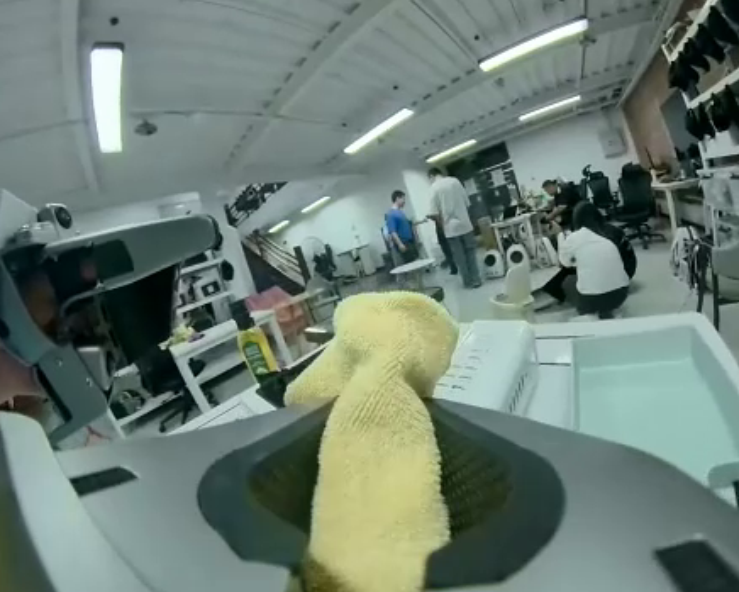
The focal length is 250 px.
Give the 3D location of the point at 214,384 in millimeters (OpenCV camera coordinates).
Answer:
(-1969, 1143, 2958)

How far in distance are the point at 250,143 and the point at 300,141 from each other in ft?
3.193

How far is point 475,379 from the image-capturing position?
236 millimetres

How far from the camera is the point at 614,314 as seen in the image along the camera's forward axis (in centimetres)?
145.2

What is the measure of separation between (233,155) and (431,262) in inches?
126.94

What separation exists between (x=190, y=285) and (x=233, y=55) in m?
2.618

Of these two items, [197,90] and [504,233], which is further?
[504,233]

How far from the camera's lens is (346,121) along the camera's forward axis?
11.192 ft

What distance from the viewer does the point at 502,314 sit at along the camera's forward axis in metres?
1.551

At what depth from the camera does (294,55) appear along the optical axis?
174.8 cm

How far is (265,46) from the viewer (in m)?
1.529

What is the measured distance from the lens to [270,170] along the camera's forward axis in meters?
4.075

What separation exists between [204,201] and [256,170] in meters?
1.061

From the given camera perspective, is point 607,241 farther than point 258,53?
No

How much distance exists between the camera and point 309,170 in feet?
15.054

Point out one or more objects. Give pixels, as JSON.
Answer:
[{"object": "cloth", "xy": [368, 472]}]

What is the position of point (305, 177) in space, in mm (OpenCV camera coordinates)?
(-1251, -2267, 4559)

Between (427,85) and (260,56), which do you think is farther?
(427,85)
